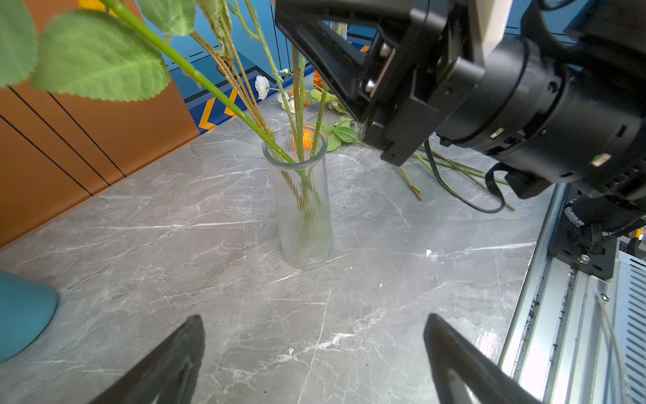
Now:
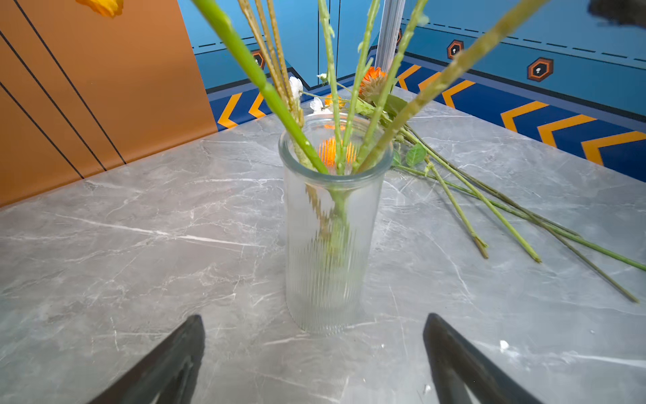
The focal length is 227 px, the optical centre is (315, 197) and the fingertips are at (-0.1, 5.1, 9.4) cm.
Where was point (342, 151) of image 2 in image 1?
[299, 143]
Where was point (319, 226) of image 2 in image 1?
[295, 198]
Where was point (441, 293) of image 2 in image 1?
[389, 228]
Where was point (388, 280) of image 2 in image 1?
[352, 227]
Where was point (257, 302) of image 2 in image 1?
[262, 258]
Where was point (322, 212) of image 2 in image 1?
[295, 188]
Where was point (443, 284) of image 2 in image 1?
[390, 223]
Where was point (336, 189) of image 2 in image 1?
[301, 169]
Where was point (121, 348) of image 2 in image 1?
[173, 305]
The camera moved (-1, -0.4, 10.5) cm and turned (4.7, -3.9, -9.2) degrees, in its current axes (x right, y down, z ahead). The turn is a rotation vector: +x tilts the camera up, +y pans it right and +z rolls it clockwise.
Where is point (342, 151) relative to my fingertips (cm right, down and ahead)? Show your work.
Same point in image 1: (299, 143)
Lens distortion: small
Corrected for the turn = (299, 143) rotated by (-4.7, 3.9, 9.2) degrees = (322, 162)
Parallax in x = 322 - 342 = -20 px
Pixels from centre = 322 - 315 = 7 px
Depth = (focal length * move right - pixels from centre * move ahead) / parallax = (227 * (-1) - 7 * 10.5) / (-20) = (-227 - 73.5) / (-20) = -300.5 / (-20) = 15.0 cm
Right of the camera ≈ 1.8 cm
Down from the camera ≈ -2.8 cm
Offset = (right, down, depth) - fingertips = (1.8, -2.8, 15.0) - (-0.1, 5.1, 9.4) = (1.9, -7.9, 5.6) cm
Between the fingers? no
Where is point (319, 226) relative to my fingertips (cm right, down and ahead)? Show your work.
Same point in image 1: (295, 198)
Lens distortion: small, but non-square pixels can throw off triangulation
Estimated depth ≈ 15.4 cm
Right of the camera ≈ 0.3 cm
Down from the camera ≈ 1.8 cm
Offset = (right, down, depth) - fingertips = (0.3, 1.8, 15.4) - (-0.1, 5.1, 9.4) = (0.4, -3.3, 6.0) cm
Between the fingers? no
